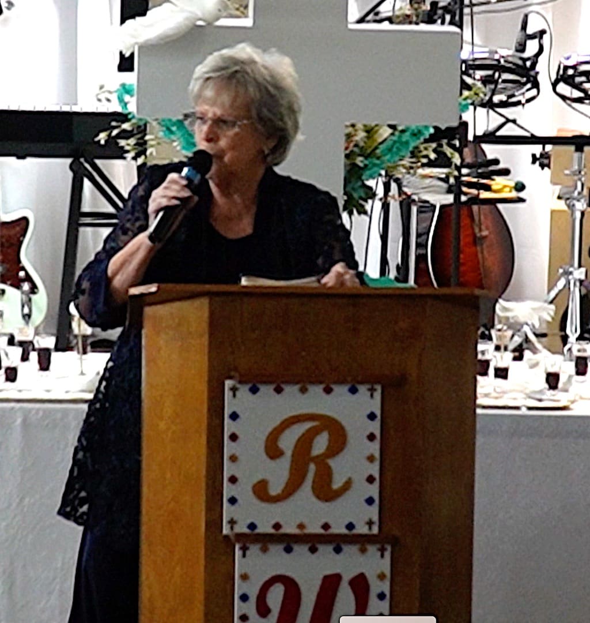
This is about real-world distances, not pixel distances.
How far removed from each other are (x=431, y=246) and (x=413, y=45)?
4122 millimetres

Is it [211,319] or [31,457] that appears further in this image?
[31,457]

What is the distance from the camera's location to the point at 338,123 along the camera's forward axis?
4414mm

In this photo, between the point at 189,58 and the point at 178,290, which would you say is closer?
the point at 178,290

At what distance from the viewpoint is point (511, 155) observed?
531 inches

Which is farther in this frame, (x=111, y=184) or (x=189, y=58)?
(x=111, y=184)

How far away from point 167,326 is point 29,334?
242cm

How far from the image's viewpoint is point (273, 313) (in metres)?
3.21

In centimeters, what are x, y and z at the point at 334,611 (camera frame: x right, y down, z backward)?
(5, 34, -322)

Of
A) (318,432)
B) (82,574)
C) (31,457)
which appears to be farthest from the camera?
(31,457)

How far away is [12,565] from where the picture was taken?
492 cm

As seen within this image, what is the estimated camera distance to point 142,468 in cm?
362

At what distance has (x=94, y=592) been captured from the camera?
398 centimetres

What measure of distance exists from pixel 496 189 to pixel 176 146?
6374mm

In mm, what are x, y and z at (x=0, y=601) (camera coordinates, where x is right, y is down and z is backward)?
(-514, 507, -4926)

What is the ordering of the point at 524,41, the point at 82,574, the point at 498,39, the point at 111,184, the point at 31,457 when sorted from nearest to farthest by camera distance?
the point at 82,574 → the point at 31,457 → the point at 111,184 → the point at 524,41 → the point at 498,39

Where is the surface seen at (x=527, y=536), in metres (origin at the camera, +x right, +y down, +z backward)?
(0.41, 0.40, -4.99)

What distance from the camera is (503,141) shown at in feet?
36.6

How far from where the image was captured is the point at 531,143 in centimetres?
1113

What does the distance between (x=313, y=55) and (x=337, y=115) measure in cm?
10

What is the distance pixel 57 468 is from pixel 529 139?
6436 millimetres

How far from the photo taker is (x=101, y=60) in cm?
1160

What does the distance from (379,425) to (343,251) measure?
90 centimetres
